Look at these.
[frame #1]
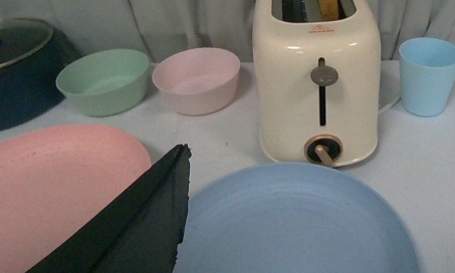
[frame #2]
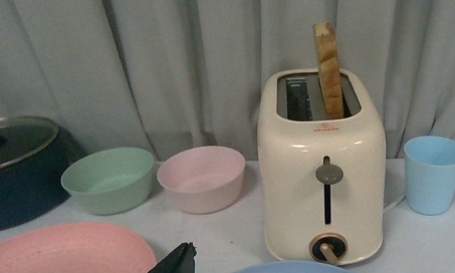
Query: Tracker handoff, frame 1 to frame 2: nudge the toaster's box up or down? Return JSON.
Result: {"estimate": "down"}
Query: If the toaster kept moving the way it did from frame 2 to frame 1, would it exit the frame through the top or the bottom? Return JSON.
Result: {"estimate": "the top"}
